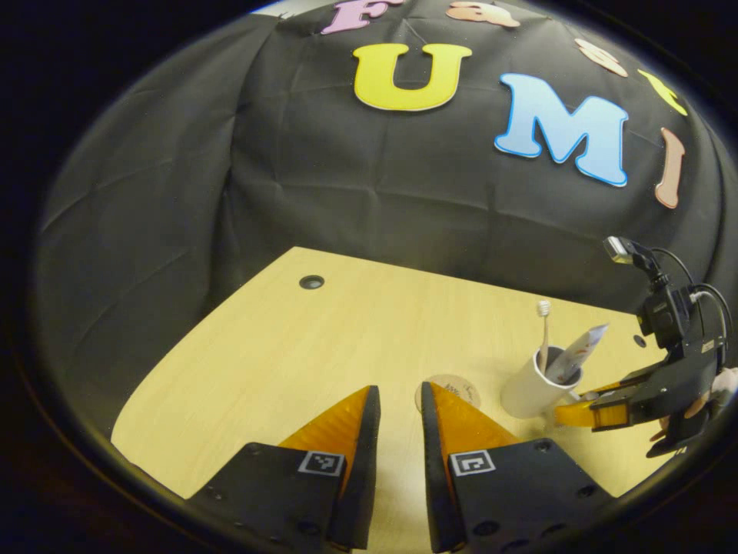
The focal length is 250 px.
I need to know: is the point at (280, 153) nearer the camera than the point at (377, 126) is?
no
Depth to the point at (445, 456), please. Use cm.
The camera is 7 centimetres from the point at (445, 456).
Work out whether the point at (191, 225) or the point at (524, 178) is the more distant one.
The farther one is the point at (191, 225).
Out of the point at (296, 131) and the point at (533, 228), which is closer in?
The point at (533, 228) is closer.
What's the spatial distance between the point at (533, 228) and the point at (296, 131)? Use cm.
Around 81 centimetres, point to point.
